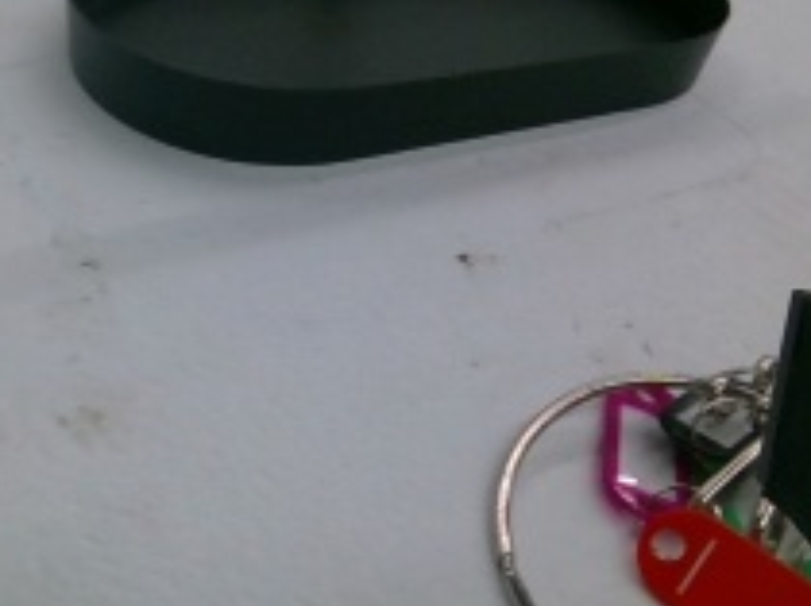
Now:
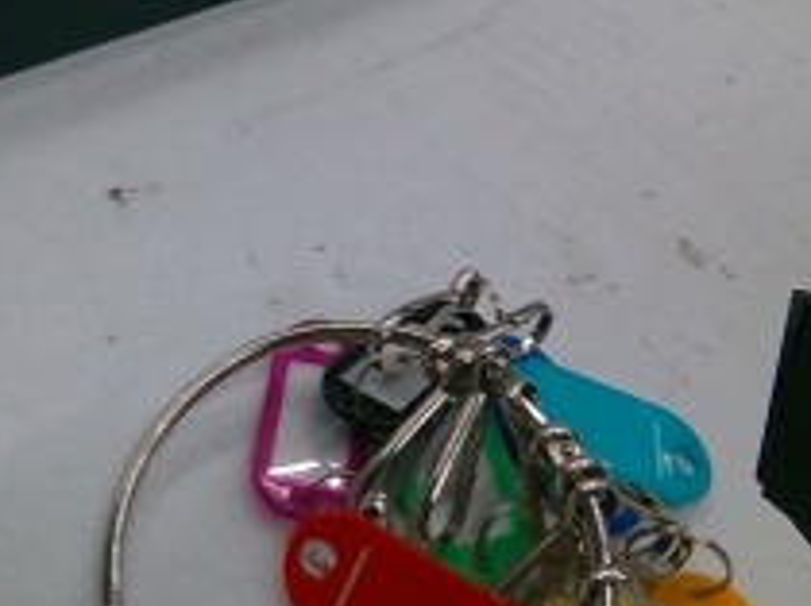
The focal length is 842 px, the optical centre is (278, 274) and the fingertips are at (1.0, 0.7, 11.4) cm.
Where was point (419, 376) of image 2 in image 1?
[744, 424]
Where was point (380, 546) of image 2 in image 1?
[725, 539]
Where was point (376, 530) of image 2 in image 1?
[722, 527]
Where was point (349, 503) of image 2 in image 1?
[693, 507]
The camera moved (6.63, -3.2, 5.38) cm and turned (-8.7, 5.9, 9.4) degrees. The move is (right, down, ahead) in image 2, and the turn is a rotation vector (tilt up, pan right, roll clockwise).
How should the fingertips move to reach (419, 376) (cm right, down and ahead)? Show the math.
Match in image 1: (744, 424)
Lens distortion: small
With the camera's turn undone = (744, 424) rotated by (8.7, -5.9, -9.4) degrees = (640, 224)
Disparity in x = 640 - 419 = 221 px
Pixels from centre = 640 - 278 = 362 px
Depth = (focal length · move right - pixels from centre · move ahead) / disparity = (842 · 6.63 - 362 · 5.38) / 221 = (5582.46 - 1947.56) / 221 = 3634.9 / 221 = 16.4 cm
Right of the camera = (x - centre x) · depth / focal length = (419 - 278) · 16.4 / 842 = 2.7 cm
Down from the camera = (y - centre y) · depth / focal length = (376 - 274) · 16.4 / 842 = 2.0 cm
Offset = (right, down, depth) - fingertips = (2.7, 2.0, 16.4) - (1.0, 0.7, 11.4) = (1.7, 1.3, 5.0) cm
Between the fingers? no
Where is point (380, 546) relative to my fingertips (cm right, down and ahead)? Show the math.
Match in image 1: (725, 539)
Lens distortion: small
With the camera's turn undone = (725, 539) rotated by (8.7, -5.9, -9.4) degrees = (633, 332)
Disparity in x = 633 - 380 = 253 px
Pixels from centre = 633 - 278 = 355 px
Depth = (focal length · move right - pixels from centre · move ahead) / disparity = (842 · 6.63 - 355 · 5.38) / 253 = (5582.46 - 1909.9) / 253 = 3672.56 / 253 = 14.5 cm
Right of the camera = (x - centre x) · depth / focal length = (380 - 278) · 14.5 / 842 = 1.8 cm
Down from the camera = (y - centre y) · depth / focal length = (546 - 274) · 14.5 / 842 = 4.7 cm
Offset = (right, down, depth) - fingertips = (1.8, 4.7, 14.5) - (1.0, 0.7, 11.4) = (0.8, 4.0, 3.1) cm
Between the fingers? no
